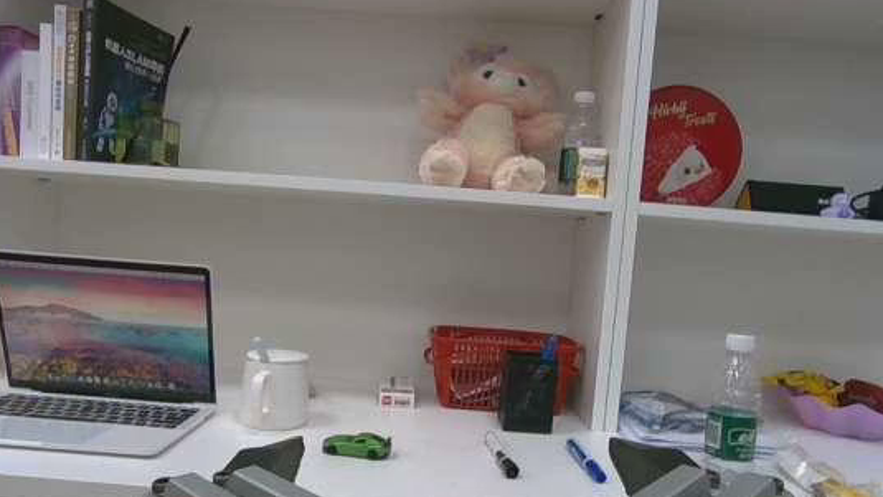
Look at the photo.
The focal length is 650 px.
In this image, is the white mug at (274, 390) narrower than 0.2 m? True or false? true
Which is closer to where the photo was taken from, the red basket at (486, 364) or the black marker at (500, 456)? black marker
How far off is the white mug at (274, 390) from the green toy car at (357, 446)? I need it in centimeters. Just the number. 15.0
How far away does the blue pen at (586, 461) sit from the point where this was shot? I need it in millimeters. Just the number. 788
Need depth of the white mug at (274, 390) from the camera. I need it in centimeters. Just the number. 84.2
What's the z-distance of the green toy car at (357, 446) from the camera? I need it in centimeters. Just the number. 76.4
